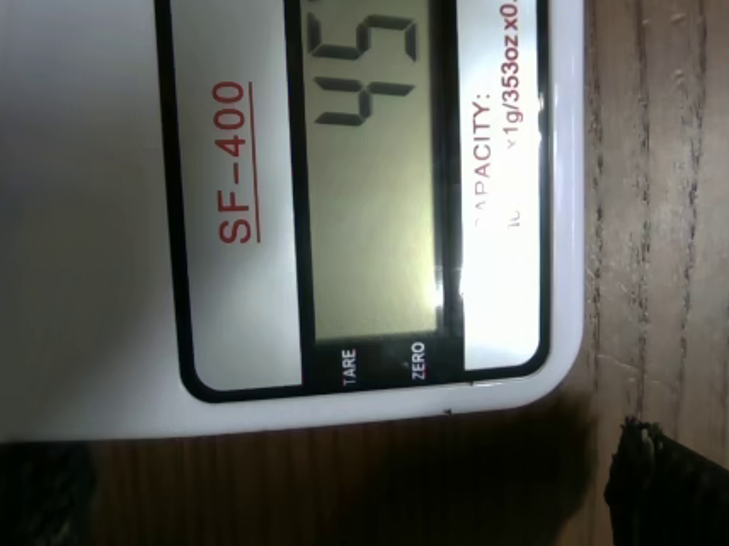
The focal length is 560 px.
depth reading for point (649, 174)	10.4 cm.
the display @ (378, 181) → point (154, 172) length	3.3 cm.
direct distance point (321, 538)–point (551, 378)	5.4 cm.
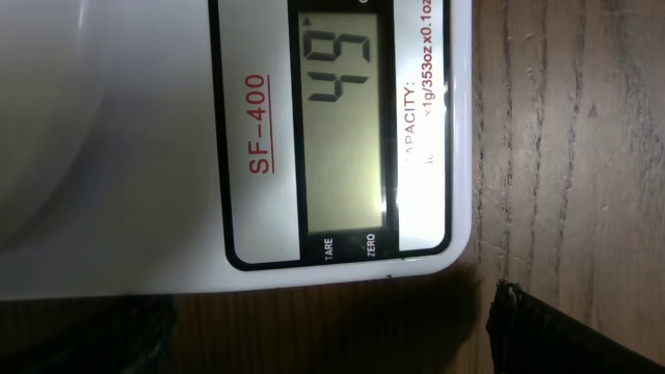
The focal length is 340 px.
depth reading for the scale @ (124, 135)	7.6 cm.
point (560, 101) → the scale @ (124, 135) length	11.7 cm.
direct distance point (495, 252)–point (451, 207)	2.8 cm.
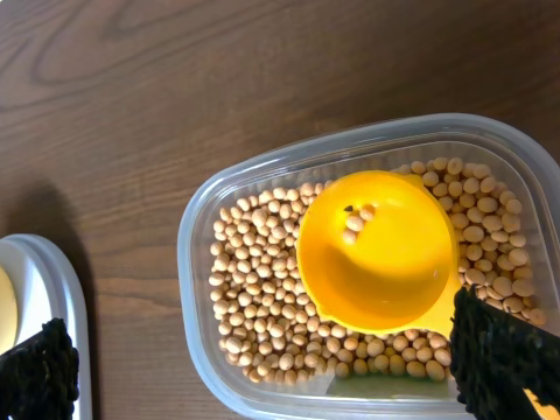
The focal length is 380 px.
depth reading for point (245, 167)	18.0 cm.
point (160, 23) → the scoop @ (375, 252) length	25.0 cm.
direct distance point (501, 389)–point (338, 172)	11.4 cm.
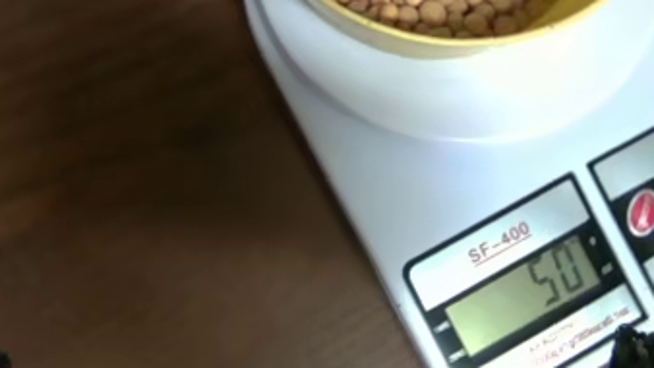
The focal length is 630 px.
depth reading for the scale @ (356, 175)	21.1 cm.
the scale @ (356, 175) → point (482, 367) length	7.5 cm.
direct distance point (267, 62)–point (550, 92)	9.5 cm.
